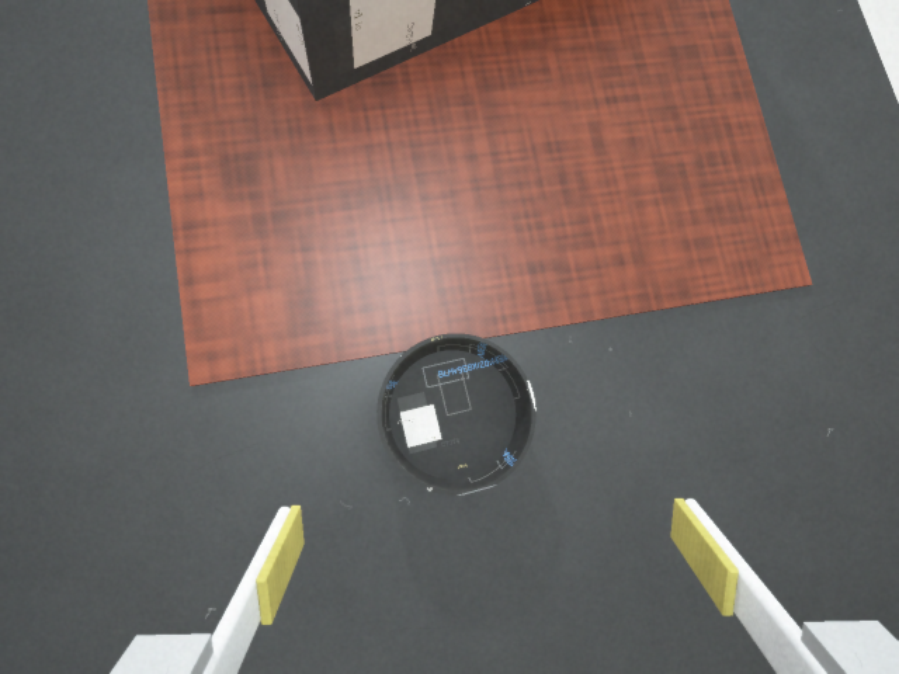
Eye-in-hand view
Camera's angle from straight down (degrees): 12°
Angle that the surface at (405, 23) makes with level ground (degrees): 90°
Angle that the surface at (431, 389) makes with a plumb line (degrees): 90°
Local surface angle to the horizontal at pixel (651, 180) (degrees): 0°
